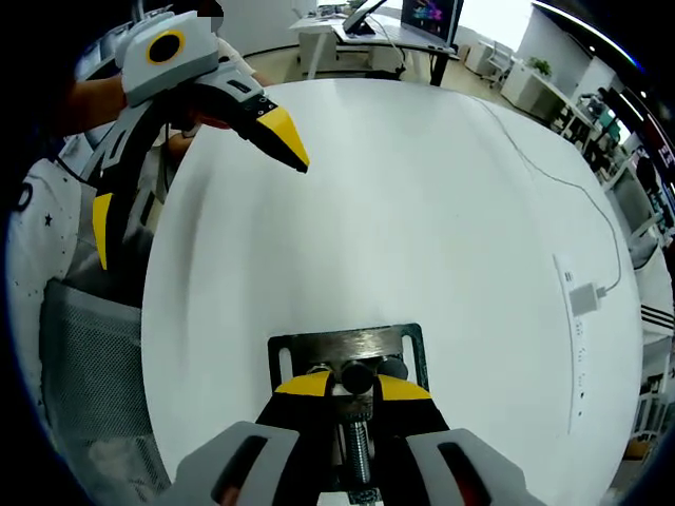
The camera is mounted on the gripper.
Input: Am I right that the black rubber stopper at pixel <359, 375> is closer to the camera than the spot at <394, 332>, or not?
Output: Yes.
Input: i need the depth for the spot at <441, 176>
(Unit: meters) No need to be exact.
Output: 0.26
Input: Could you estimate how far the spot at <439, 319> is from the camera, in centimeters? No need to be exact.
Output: 20
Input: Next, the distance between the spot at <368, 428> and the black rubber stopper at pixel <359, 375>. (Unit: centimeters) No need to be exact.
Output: 6
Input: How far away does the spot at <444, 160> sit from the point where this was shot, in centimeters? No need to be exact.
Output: 27
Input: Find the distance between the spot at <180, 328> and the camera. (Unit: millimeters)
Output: 182
